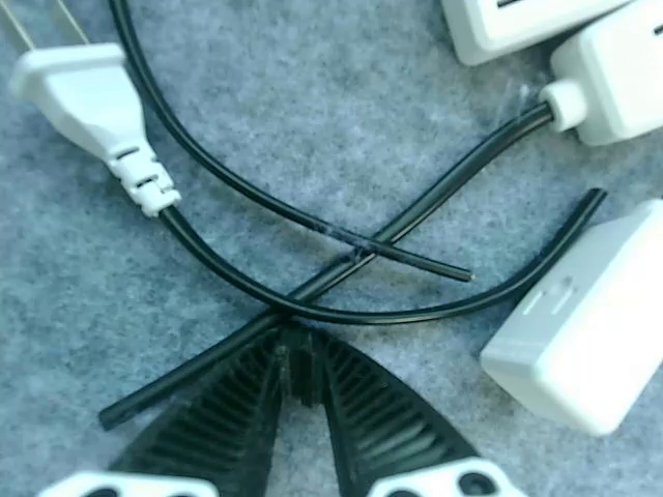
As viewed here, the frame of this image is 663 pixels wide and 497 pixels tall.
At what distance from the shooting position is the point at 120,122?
102 millimetres

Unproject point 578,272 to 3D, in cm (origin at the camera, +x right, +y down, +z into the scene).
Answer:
(5.2, 0.5, 10.4)

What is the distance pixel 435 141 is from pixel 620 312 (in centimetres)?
5.7

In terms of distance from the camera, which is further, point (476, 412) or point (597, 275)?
point (476, 412)

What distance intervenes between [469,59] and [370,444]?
8.9cm

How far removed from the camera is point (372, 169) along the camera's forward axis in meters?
0.118

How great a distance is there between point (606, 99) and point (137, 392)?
0.419 feet

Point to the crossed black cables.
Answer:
[375, 247]

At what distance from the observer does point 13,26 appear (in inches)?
4.19

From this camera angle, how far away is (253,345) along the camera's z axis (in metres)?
0.107

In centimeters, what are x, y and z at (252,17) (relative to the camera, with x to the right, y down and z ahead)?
(-2.3, -5.8, 11.7)

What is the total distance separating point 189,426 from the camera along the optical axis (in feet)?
0.288

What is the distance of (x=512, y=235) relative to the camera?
0.394 ft

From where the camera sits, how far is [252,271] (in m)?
0.116

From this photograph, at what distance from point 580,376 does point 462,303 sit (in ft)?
0.108

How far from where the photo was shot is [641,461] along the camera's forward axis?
0.121m

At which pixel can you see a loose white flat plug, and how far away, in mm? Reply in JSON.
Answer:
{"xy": [88, 89], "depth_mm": 99}

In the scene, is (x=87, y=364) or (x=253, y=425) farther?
(x=87, y=364)
